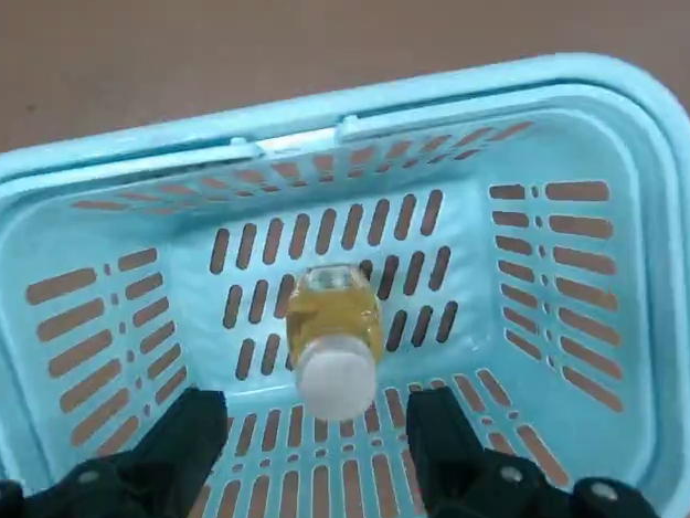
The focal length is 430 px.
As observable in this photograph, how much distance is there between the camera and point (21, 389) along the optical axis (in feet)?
0.626

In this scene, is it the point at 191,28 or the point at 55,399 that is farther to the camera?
the point at 191,28

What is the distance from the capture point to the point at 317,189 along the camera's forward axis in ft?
1.083

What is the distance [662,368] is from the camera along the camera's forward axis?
195 mm

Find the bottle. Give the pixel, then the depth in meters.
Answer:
[333,323], 0.237 meters

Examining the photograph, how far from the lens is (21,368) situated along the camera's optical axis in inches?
7.54

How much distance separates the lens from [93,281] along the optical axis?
0.815ft

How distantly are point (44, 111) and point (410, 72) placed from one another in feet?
0.928

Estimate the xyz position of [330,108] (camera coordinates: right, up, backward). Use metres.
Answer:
(-0.005, 0.057, -0.163)

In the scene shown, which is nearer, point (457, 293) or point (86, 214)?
point (86, 214)

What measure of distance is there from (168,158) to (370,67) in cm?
21.6

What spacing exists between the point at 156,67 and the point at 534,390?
366mm

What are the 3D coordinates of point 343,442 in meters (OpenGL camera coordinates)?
(-0.001, -0.127, -0.294)

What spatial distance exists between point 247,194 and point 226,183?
2.58 inches

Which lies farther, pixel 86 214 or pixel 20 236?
pixel 86 214

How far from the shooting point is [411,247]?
0.352 metres

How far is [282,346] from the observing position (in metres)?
0.362

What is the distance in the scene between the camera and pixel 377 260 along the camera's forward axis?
0.353 meters
